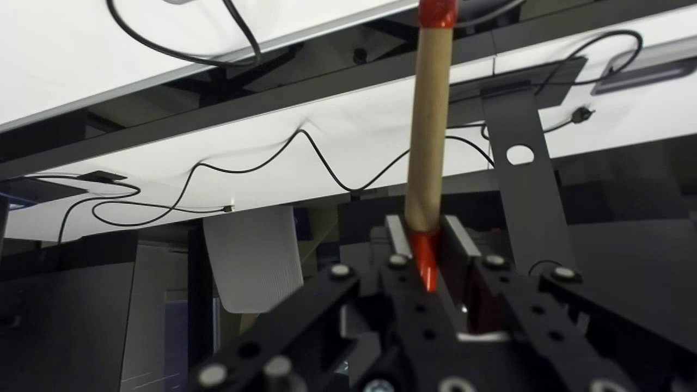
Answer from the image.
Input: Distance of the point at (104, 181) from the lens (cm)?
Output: Approximately 95.2 centimetres.
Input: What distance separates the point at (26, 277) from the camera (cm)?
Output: Approximately 92.8 centimetres.
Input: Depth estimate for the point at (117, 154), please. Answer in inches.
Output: The camera is 31.5 inches from the point at (117, 154).
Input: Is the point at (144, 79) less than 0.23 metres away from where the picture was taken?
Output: no
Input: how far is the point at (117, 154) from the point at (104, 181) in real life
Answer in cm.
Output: The distance is about 19.7 centimetres.
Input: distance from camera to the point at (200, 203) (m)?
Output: Roughly 1.273 metres from the viewpoint.
